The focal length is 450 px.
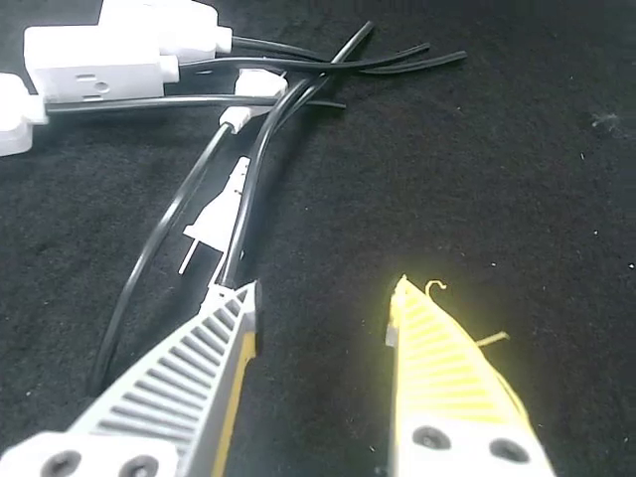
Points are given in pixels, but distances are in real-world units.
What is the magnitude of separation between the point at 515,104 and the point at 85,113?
0.702 ft

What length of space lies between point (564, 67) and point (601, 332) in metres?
0.158

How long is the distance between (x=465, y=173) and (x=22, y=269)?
0.196 metres

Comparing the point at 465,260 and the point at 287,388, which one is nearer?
the point at 287,388

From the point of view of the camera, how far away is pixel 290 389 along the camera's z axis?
0.553 feet

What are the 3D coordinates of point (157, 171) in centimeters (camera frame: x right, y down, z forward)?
(-6.3, -2.5, 19.1)

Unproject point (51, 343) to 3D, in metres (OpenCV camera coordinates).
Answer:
(-0.090, 0.039, 0.159)

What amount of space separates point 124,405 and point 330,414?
0.328 feet

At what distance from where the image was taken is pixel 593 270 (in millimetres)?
213

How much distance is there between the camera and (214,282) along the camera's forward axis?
0.570 ft

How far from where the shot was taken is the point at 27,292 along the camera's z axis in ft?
0.540

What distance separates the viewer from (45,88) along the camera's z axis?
176 mm

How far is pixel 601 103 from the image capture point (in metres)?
0.260

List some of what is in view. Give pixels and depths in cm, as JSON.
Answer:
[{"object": "loose plug", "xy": [214, 221], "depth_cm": 17.3}]

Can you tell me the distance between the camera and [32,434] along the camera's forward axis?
148mm

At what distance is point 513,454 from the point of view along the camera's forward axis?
75mm

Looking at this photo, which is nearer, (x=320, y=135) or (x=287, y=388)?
(x=287, y=388)

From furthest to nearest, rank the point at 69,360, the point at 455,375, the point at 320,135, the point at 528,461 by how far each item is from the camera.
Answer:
the point at 320,135
the point at 69,360
the point at 455,375
the point at 528,461
